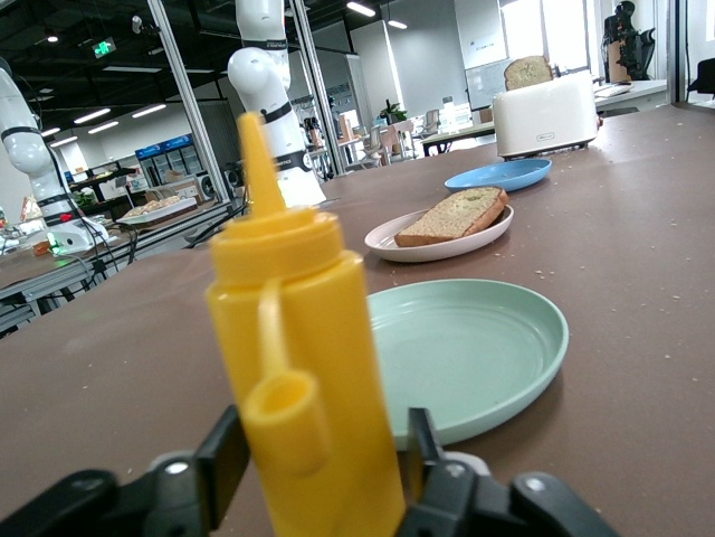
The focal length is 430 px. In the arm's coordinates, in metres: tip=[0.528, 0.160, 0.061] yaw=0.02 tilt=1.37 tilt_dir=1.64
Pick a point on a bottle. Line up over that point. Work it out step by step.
Bottle: at (286, 293)
Where the gripper would land: below the image
Gap right in the image ≈ 0.008 m
Gap up in the image ≈ -0.033 m, after correcting for the viewing angle (in raw pixels, the point is above the landing spot)
Image right, in the arm's axes = (cos(yaw), sin(yaw)) = (cos(0.02), sin(0.02)) = (1.000, 0.020)
Image up, in the arm's axes = (-sin(yaw), cos(yaw)) = (-0.020, 1.000)
Move = gap right · image right + gap up · image up = 0.008 · (1.000, 0.020) + (-0.033) · (-0.020, 1.000) = (0.009, -0.033) m
Target = tip + move = (0.528, 0.160) + (0.009, -0.033) = (0.537, 0.127) m
Length of the move = √(0.009² + (-0.033)²) = 0.034 m
Already lined up (within 0.02 m)? 0.034 ≥ 0.02, so no
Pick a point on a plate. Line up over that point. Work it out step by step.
Plate: at (470, 349)
Where the gripper would land: below the image
Gap right in the image ≈ 0.078 m
Gap up in the image ≈ 0.138 m
Image right, in the arm's axes = (cos(yaw), sin(yaw)) = (cos(0.02), sin(0.02)) = (1.000, 0.020)
Image up, in the arm's axes = (-sin(yaw), cos(yaw)) = (-0.020, 1.000)
Move = gap right · image right + gap up · image up = 0.078 · (1.000, 0.020) + 0.138 · (-0.020, 1.000) = (0.075, 0.140) m
Target = tip + move = (0.528, 0.160) + (0.075, 0.140) = (0.603, 0.300) m
Length of the move = √(0.075² + 0.140²) = 0.159 m
Already lined up (within 0.02 m)? 0.159 ≥ 0.02, so no
